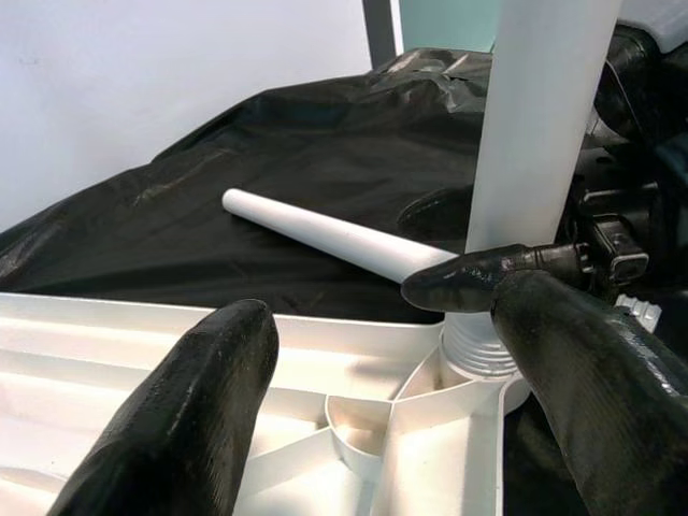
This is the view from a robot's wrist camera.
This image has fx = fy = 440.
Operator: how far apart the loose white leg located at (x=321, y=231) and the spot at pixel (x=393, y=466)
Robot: 19.8 cm
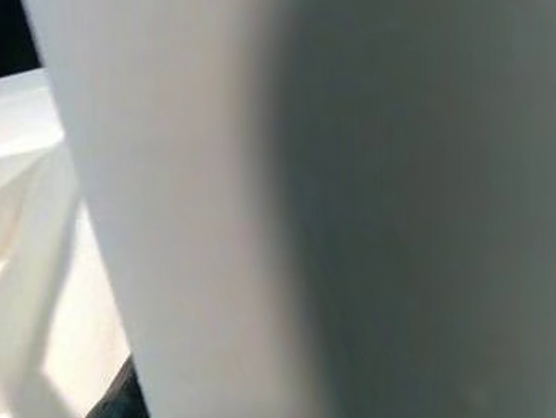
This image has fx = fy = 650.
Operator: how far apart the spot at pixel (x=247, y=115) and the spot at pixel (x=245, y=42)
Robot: 0.5 cm
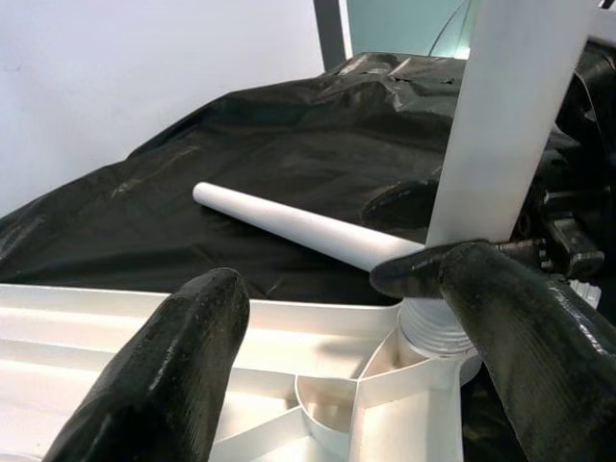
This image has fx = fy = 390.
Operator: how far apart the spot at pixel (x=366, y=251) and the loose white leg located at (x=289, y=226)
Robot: 8.2 cm
